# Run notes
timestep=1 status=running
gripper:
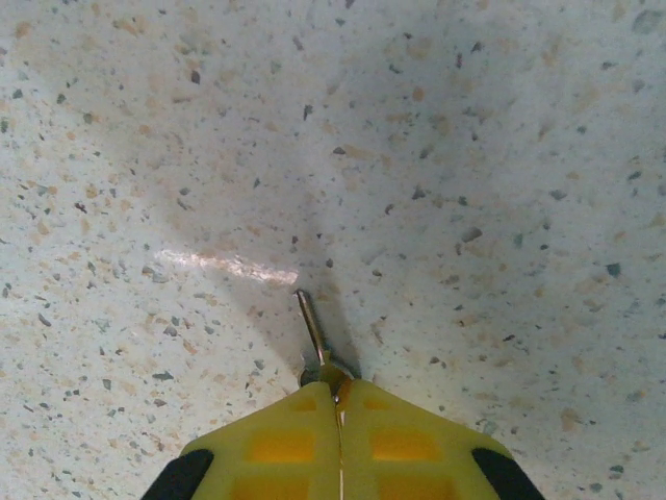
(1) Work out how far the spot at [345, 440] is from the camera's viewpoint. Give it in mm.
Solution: 67 mm
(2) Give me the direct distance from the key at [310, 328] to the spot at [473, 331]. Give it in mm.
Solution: 34 mm
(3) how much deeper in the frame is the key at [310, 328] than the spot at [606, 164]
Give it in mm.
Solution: 21 mm
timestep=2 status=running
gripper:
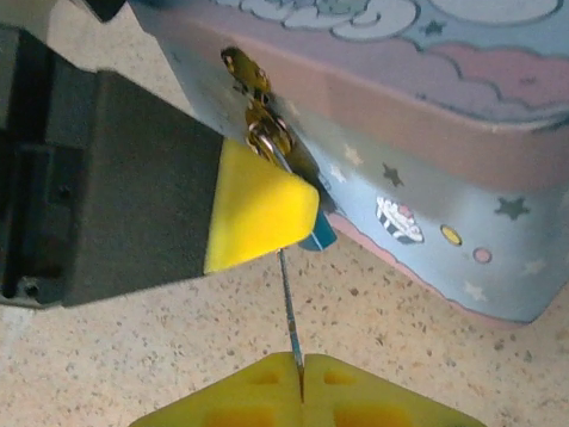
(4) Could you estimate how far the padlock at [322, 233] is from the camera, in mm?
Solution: 145 mm
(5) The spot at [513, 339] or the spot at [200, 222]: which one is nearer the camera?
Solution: The spot at [200, 222]
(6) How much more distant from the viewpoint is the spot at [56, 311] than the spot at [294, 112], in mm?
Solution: 185 mm
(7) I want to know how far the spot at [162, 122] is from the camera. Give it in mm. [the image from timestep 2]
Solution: 114 mm
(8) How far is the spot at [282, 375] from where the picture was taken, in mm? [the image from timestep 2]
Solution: 82 mm
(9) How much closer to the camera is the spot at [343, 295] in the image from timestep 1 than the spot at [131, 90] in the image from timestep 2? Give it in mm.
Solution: 27 mm
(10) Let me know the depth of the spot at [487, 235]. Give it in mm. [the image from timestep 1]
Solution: 75 mm
